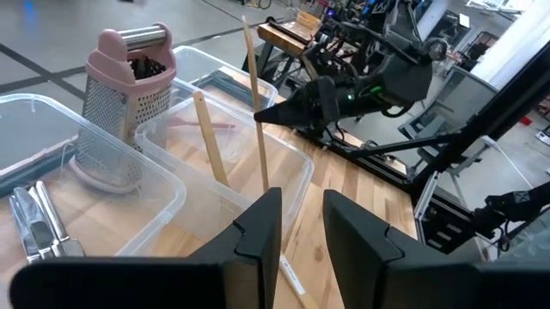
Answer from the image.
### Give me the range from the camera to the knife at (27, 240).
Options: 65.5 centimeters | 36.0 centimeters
36.0 centimeters

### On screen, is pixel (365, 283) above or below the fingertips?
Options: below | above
below

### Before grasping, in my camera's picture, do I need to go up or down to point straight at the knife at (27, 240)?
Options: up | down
down

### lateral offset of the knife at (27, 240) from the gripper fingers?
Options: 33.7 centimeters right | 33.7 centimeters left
33.7 centimeters left

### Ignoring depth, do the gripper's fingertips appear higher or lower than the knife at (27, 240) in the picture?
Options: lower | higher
higher

